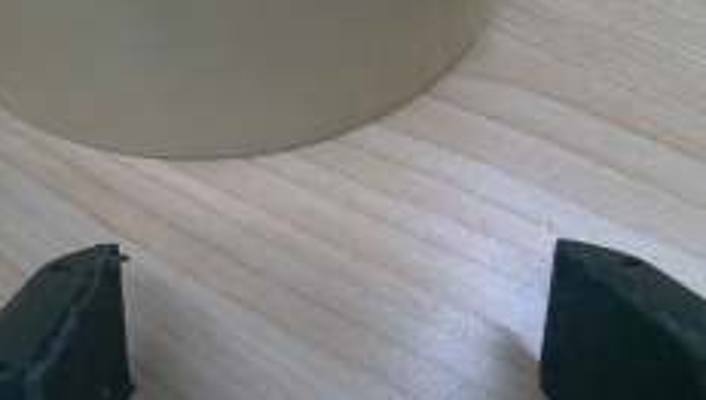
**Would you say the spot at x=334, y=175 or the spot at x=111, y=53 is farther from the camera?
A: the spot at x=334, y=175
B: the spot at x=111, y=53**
A: the spot at x=334, y=175

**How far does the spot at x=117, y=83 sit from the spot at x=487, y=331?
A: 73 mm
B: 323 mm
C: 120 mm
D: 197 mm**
A: 73 mm

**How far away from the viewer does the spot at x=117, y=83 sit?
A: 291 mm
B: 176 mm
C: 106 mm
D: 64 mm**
C: 106 mm

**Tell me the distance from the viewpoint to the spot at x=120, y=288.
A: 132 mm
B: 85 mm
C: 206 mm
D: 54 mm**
B: 85 mm

